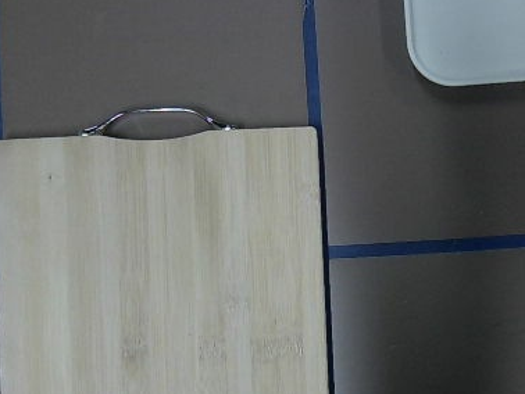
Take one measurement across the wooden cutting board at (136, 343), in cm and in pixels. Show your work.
Physical size ≈ 23.9 cm
Edges: (0, 349), (324, 336)
Size in the image = √((324 - 0)² + (349 - 336)²) = 324 px
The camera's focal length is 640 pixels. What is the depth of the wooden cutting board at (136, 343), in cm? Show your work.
Distance from the camera = focal length · physical size / size in the image = 640 · 23.9 / 324 = 47.2 cm
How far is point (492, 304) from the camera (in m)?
0.482
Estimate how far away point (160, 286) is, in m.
0.473
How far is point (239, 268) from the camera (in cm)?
47.3
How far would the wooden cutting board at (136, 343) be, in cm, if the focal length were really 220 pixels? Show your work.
Distance from the camera = focal length · physical size / size in the image = 220 · 23.9 / 324 = 16.2 cm
